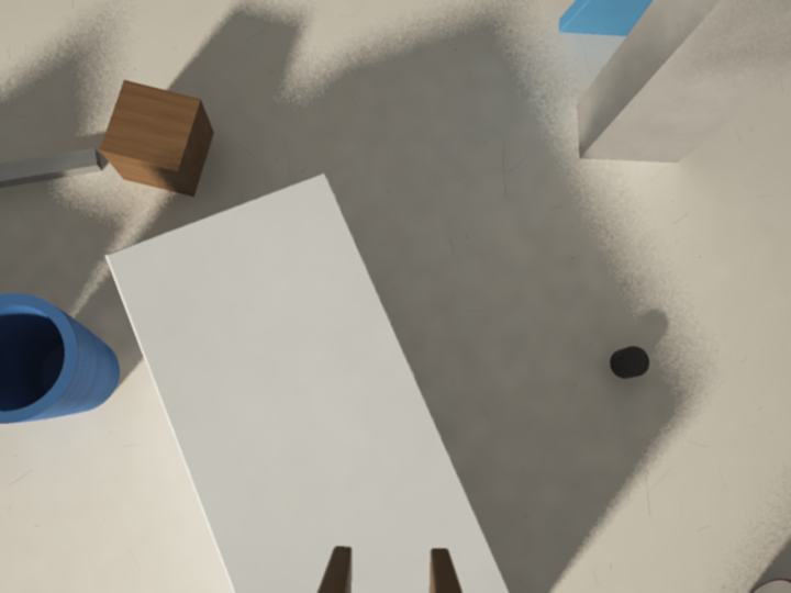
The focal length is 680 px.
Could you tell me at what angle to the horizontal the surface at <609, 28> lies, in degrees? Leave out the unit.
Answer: 76
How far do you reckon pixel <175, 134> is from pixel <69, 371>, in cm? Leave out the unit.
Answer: 12.4
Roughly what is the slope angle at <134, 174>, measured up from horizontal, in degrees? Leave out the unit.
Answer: 90
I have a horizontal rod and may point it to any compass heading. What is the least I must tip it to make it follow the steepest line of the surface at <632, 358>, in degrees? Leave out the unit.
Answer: 0
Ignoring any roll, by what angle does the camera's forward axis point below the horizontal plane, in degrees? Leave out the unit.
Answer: 77
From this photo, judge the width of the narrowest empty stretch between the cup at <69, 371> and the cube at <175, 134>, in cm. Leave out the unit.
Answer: 7.9
